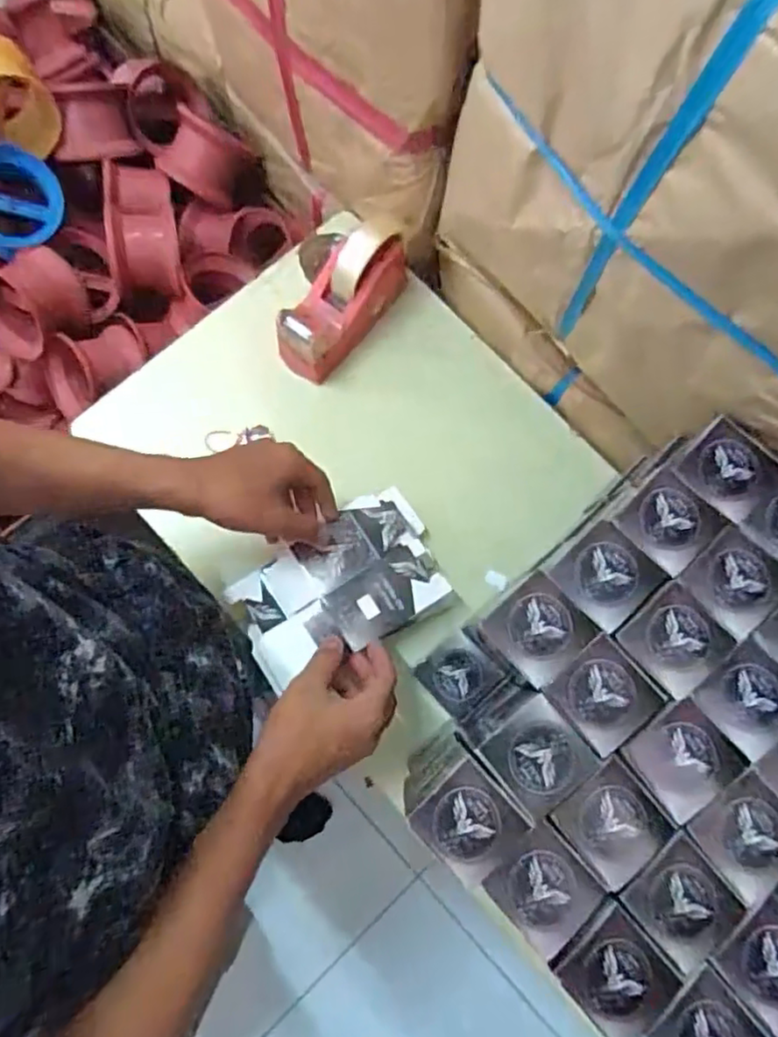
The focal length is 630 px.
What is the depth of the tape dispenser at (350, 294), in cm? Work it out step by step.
Edges: (400, 233), (287, 367)
Actual size ≈ 18.2 cm
Size in the image = √((400 - 287)² + (367 - 233)²) = 175 px
Depth = focal length · actual size / size in the image = 630 · 18.2 / 175 = 65.5 cm
